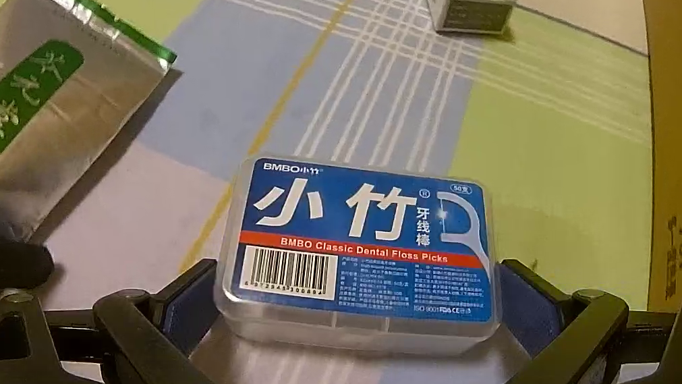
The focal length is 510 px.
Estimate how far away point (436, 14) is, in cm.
25.2
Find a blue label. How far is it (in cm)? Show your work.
Position in the image: (328, 238)
Opposite edges: (241, 227), (488, 256)
Size in the image = sqrt((488 - 241)^2 + (256 - 227)^2) = 249 px
True size: about 6.7 cm
Depth = focal length * true size / size in the image = 510 * 6.7 / 249 = 13.7 cm
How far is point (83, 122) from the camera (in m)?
0.170
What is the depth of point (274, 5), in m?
0.254
